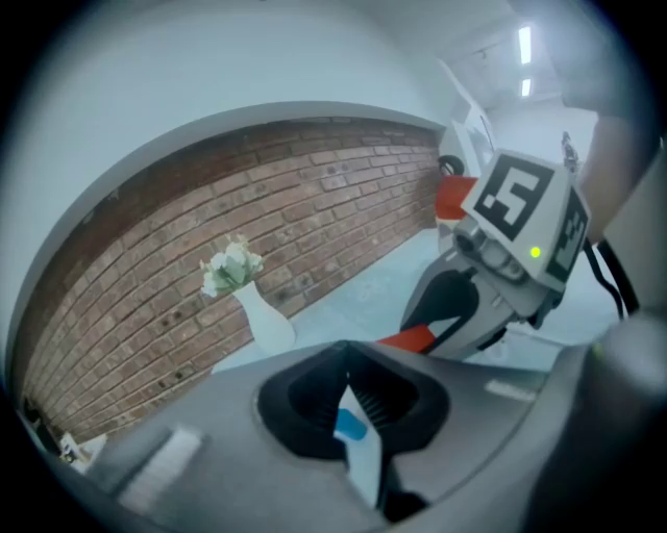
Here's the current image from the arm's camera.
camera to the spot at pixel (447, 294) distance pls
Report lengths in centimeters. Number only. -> 15.6
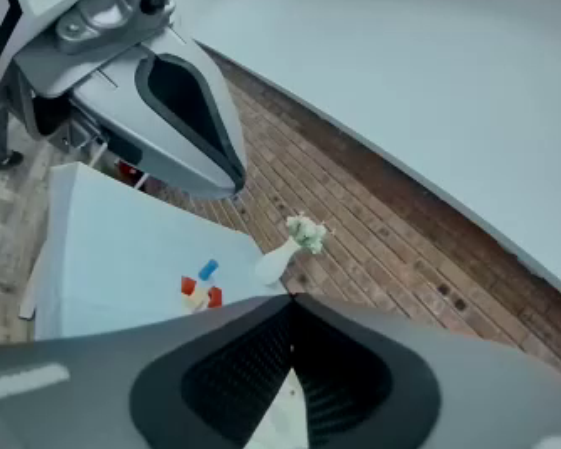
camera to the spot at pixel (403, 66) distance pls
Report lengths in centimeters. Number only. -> 86.8
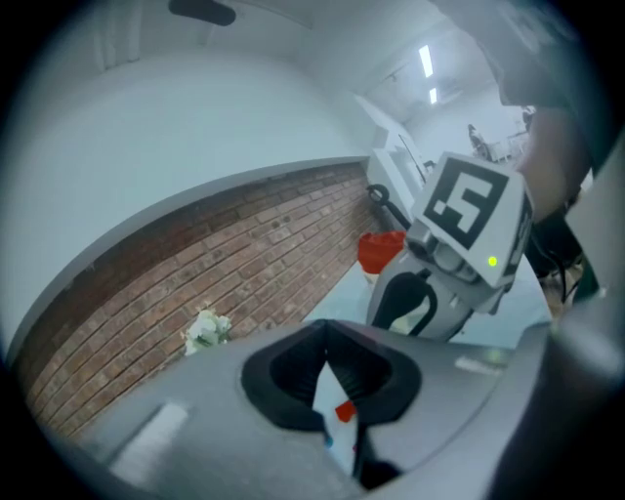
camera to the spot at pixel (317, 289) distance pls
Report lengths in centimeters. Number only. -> 72.8
